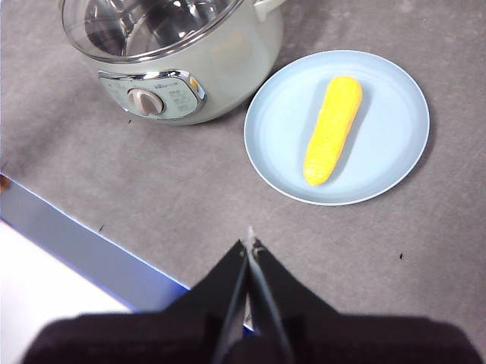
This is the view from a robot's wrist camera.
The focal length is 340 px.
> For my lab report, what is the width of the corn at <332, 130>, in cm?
3.5 cm
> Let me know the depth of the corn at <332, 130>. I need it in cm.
36.3 cm
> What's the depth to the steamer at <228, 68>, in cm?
37.6 cm
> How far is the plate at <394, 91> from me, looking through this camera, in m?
0.396 m
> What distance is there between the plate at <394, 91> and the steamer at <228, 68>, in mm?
193 mm
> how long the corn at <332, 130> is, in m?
0.129 m
